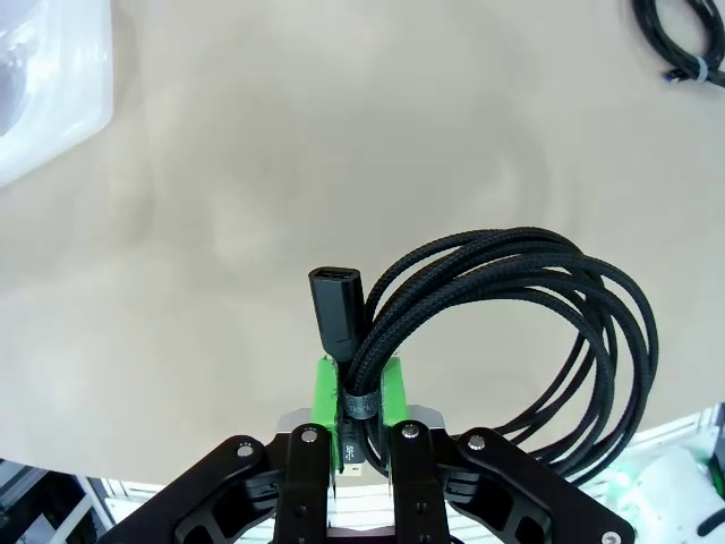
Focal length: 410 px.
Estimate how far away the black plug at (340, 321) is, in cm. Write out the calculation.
Physical size ≈ 3.2 cm
Opposite edges: (333, 268), (347, 362)
Size in pixels = sqrt((347 - 333)^2 + (362 - 268)^2) = 95 px
Depth = focal length * physical size / size in pixels = 410 * 3.2 / 95 = 13.8 cm
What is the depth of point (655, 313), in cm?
30.8
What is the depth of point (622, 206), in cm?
29.2
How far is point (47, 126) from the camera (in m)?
0.202
